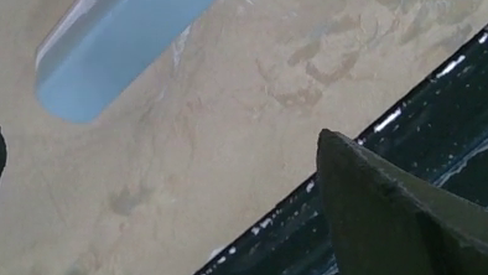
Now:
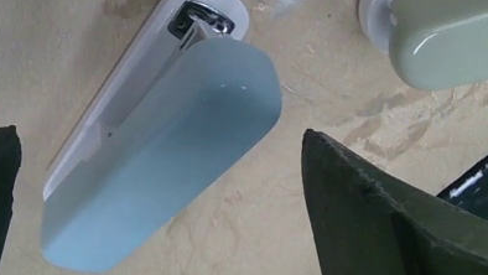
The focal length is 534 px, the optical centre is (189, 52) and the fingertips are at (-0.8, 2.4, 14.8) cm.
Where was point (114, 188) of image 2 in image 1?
[101, 31]
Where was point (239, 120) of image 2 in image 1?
out of view
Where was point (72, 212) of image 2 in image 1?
[64, 53]
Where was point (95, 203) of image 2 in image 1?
[84, 44]
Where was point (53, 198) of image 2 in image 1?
[46, 56]
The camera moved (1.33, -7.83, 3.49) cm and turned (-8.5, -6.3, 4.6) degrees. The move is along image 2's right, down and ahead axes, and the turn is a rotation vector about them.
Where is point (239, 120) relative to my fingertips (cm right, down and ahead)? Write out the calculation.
Same point in image 1: out of view, so can't triangulate
Depth by eye ~ 13.6 cm
Right of the camera = (x - centre x) * depth / focal length = (239 - 189) * 13.6 / 534 = 1.3 cm
Down from the camera = (y - centre y) * depth / focal length = (120 - 52) * 13.6 / 534 = 1.7 cm
Offset = (right, down, depth) - fingertips = (1.3, 1.7, 13.6) - (-0.8, 2.4, 14.8) = (2.1, -0.7, -1.2) cm
If I closed now, would that point be between the fingertips? maybe
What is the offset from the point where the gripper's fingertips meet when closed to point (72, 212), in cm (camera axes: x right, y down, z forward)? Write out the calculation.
Same point in image 1: (64, 53)
Lens distortion: small
With the camera's turn undone = (64, 53) rotated by (8.5, 6.3, -4.6) degrees = (121, -18)
Disparity in y = -18 - 212 = -230 px
Pixels from centre = -18 - 52 = -70 px
Depth = (focal length * move down - pixels from centre * move ahead) / disparity = (534 * (-7.83) - (-70) * 3.49) / (-230) = (-4181.22 - (-244.3)) / (-230) = -3936.92 / (-230) = 17.1 cm
Right of the camera = (x - centre x) * depth / focal length = (72 - 189) * 17.1 / 534 = -3.7 cm
Down from the camera = (y - centre y) * depth / focal length = (212 - 52) * 17.1 / 534 = 5.1 cm
Offset = (right, down, depth) - fingertips = (-3.7, 5.1, 17.1) - (-0.8, 2.4, 14.8) = (-2.9, 2.7, 2.3) cm
If I closed now, would that point be between the fingertips? no
